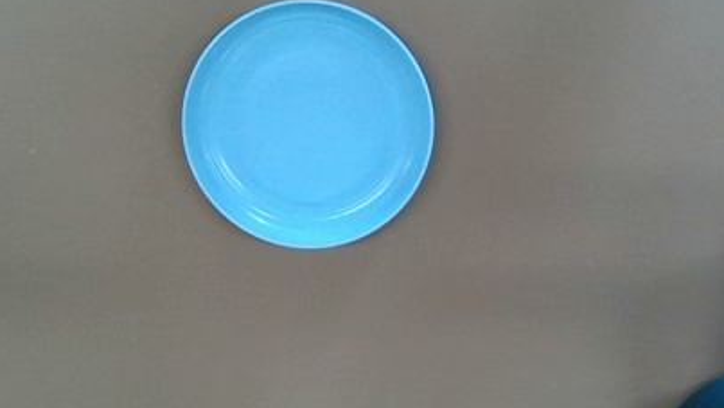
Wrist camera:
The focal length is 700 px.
### I'm about to grab the blue plate at (308, 110). How wide is it? Tell me briefly.
0.200 m, roughly.

